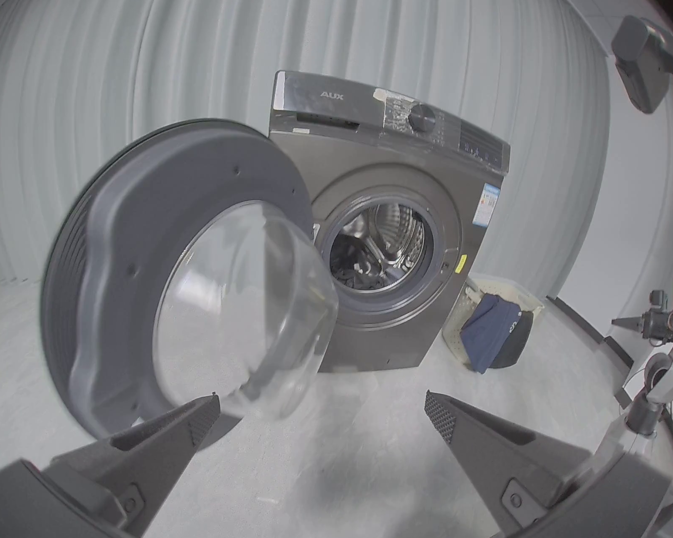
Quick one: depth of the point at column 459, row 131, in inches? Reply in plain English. That's 16.4 inches.
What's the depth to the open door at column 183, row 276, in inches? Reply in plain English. Roughly 6.0 inches.
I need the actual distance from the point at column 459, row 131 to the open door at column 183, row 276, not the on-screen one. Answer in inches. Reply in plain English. ~22.8 inches
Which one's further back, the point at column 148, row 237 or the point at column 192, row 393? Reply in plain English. That's the point at column 192, row 393.
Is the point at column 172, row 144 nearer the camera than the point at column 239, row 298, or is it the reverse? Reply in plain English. The point at column 172, row 144 is nearer the lens.
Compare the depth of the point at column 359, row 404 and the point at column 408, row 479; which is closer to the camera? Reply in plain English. Closer: the point at column 408, row 479
